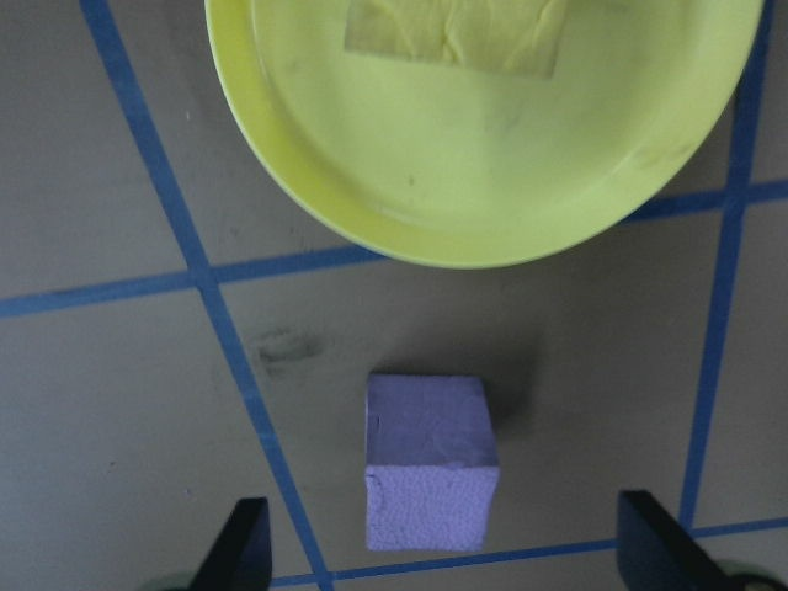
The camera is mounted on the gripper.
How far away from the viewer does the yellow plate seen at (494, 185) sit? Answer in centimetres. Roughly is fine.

About 24 cm from the camera.

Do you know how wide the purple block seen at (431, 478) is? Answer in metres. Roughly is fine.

Roughly 0.06 m.

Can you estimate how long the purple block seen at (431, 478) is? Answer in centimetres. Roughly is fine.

About 8 cm.

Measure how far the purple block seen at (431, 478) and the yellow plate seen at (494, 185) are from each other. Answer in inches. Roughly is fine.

Roughly 5 in.

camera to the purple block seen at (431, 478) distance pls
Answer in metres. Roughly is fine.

Close to 0.24 m.

